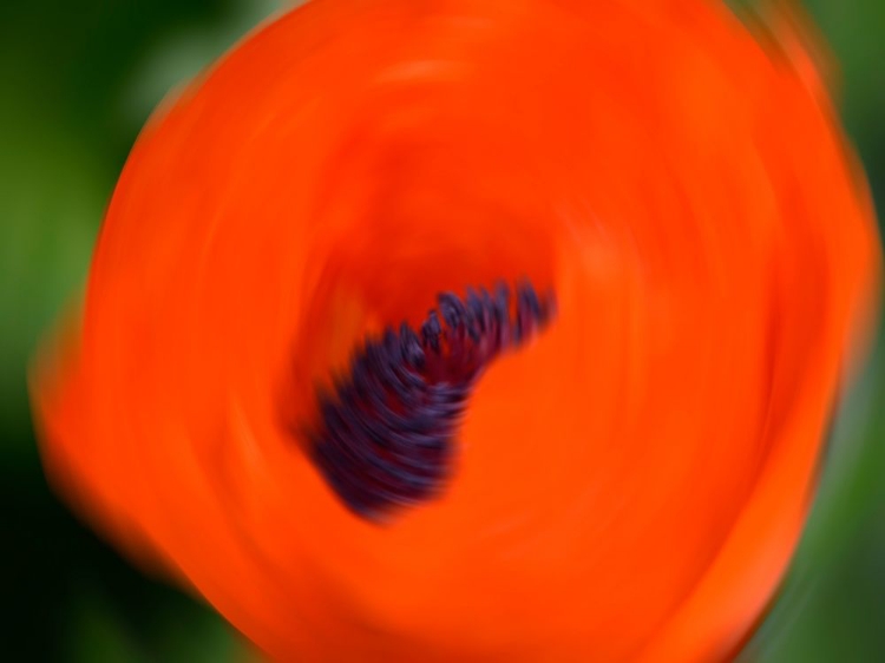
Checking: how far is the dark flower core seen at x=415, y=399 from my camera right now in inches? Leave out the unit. 6.6
